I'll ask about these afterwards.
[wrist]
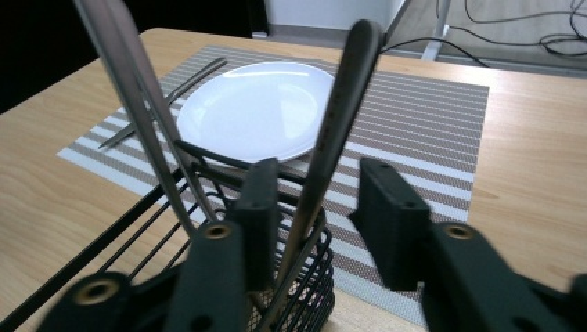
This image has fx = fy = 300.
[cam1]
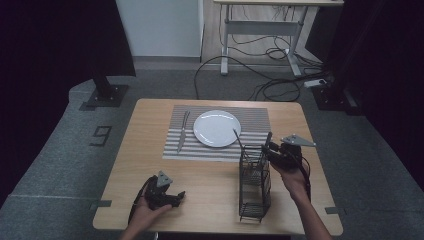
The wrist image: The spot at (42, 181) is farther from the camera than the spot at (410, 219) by 10.4 inches.
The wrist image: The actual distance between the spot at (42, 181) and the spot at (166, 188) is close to 11.8 inches.
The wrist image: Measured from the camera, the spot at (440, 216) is 9.8 inches away.
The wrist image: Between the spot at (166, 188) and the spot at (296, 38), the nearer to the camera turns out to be the spot at (166, 188).
